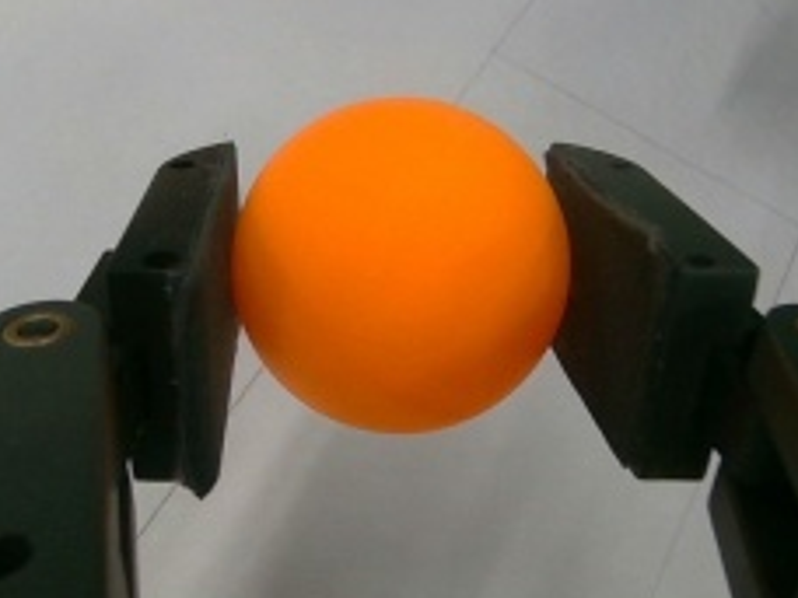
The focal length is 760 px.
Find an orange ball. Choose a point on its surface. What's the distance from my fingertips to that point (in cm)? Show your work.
Where the fingertips would meet: pixel (375, 240), depth ~ 10.8 cm
Orange ball: pixel (400, 243), depth ~ 8.3 cm
Forward = object depth - fingertip depth = 8.3 - 10.8 = -2.5 cm
Right of the fingertips ~ 0.2 cm
Down from the fingertips ~ 0.1 cm
Straight-line distance = sqrt(forward**2 + right**2 + down**2) = sqrt((-2.5)**2 + 0.2**2 + 0.1**2) = 2.5 cm
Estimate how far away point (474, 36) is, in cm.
21.1
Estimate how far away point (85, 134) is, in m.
0.186
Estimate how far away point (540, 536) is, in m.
0.155
